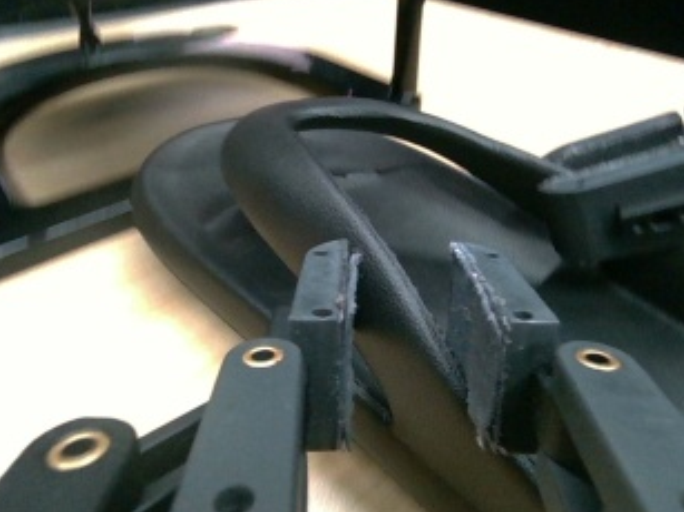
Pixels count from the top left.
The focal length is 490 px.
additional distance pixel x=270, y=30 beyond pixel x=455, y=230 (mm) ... 299
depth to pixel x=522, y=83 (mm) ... 358
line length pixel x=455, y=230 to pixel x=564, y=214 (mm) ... 49
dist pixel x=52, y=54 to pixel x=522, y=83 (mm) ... 352
